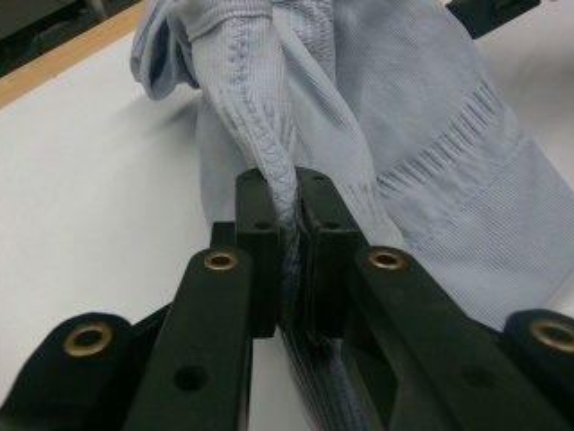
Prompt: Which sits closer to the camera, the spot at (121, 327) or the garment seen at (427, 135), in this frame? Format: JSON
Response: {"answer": "spot at (121, 327)"}

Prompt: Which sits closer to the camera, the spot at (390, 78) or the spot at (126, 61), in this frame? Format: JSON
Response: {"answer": "spot at (390, 78)"}

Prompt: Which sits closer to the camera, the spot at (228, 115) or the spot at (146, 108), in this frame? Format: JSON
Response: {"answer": "spot at (228, 115)"}

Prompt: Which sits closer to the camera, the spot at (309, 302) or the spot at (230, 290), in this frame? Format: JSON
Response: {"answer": "spot at (230, 290)"}

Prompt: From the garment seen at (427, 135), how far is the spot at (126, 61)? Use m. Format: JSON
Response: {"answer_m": 0.293}

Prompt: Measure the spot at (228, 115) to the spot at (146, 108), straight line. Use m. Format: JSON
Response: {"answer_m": 0.218}

